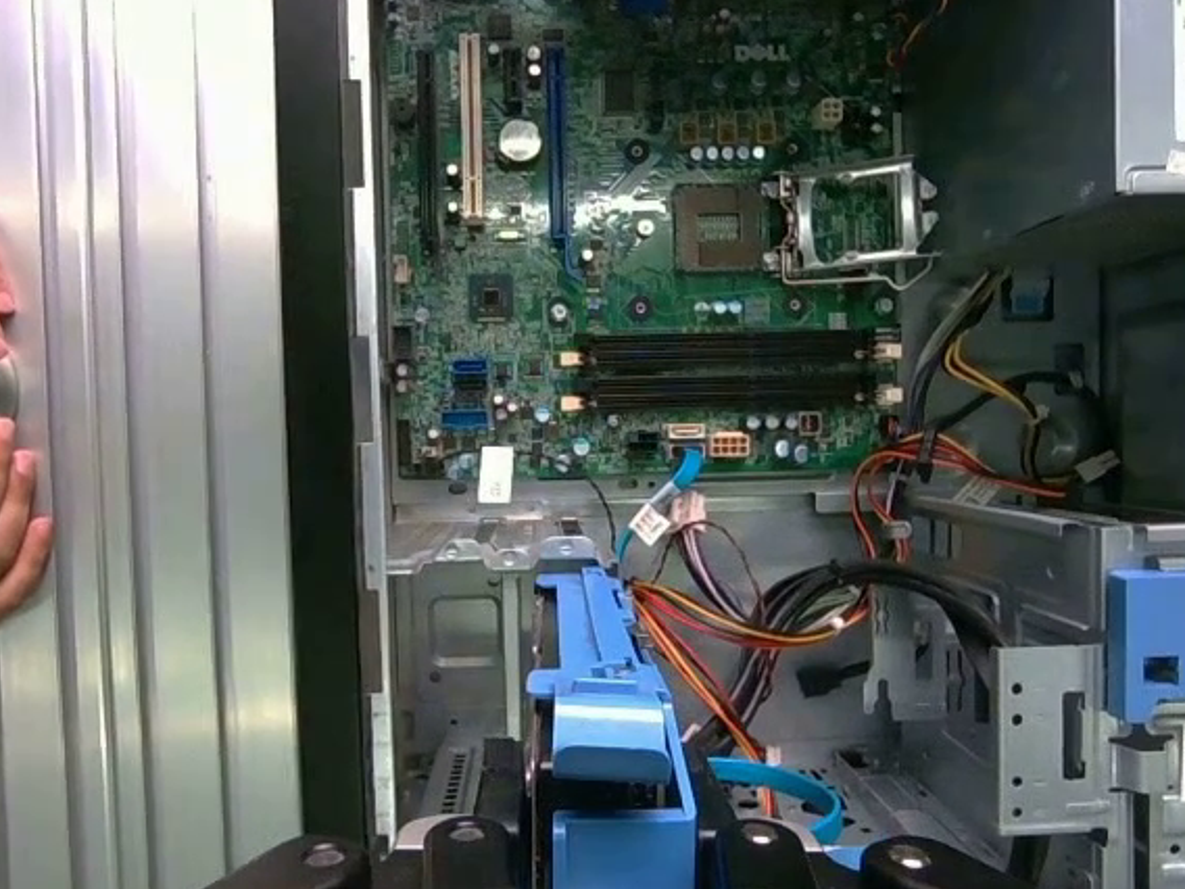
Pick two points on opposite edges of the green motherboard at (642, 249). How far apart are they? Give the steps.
True span ≈ 22.7 cm
Opposite edges: (640, 2), (644, 475)
Apparent span = sqrt((644 - 640)^2 + (475 - 2)^2) = 473 px
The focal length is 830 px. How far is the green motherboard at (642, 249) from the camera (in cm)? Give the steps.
Depth = focal length * true span / apparent span = 830 * 22.7 / 473 = 39.8 cm
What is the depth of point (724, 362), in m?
0.394
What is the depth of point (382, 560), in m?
0.251
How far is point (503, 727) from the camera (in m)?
0.416
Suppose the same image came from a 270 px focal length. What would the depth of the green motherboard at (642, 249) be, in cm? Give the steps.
Depth = focal length * true span / apparent span = 270 * 22.7 / 473 = 13.0 cm
